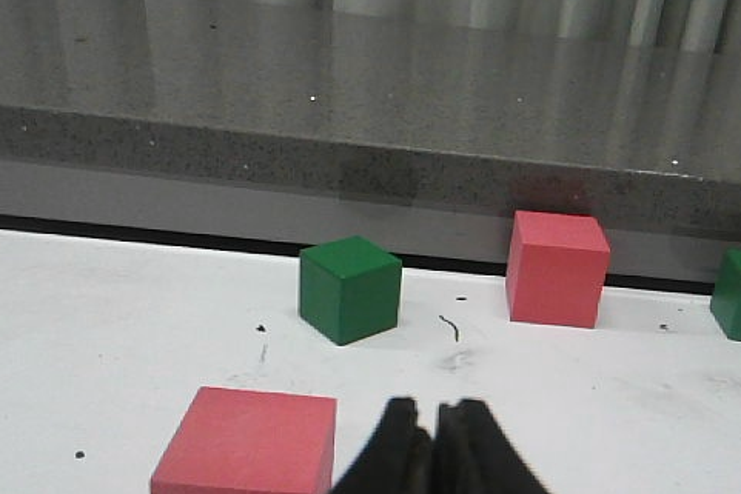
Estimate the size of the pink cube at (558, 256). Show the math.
Physical span ≈ 8.1 cm
Edges: (553, 324), (562, 214)
Span in pixels = √((562 - 553)² + (324 - 214)²) = 110 px
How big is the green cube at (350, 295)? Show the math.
Physical span ≈ 7.0 cm
Edges: (350, 237), (350, 342)
Span in pixels = 342 - 237 = 105 px
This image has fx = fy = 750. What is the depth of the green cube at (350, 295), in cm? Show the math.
Depth = focal length · physical span / span in pixels = 750 · 7.0 / 105 = 50.0 cm
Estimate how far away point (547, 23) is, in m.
1.147
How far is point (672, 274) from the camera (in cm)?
59.0
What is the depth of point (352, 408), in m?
0.421
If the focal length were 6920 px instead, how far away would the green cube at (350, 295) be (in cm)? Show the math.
Depth = focal length · physical span / span in pixels = 6920 · 7.0 / 105 = 461.3 cm
